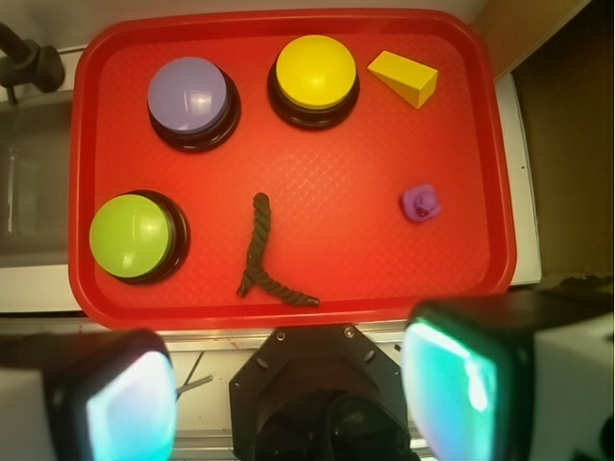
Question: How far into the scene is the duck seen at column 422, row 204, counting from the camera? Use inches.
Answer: 12.3 in

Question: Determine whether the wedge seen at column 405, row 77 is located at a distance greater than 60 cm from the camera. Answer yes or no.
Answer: No

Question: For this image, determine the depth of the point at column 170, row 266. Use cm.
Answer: 29.8 cm

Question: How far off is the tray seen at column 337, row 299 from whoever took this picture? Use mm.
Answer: 313 mm

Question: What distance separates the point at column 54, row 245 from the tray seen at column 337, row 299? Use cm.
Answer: 29.9 cm

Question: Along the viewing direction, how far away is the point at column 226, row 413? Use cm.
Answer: 30.6 cm

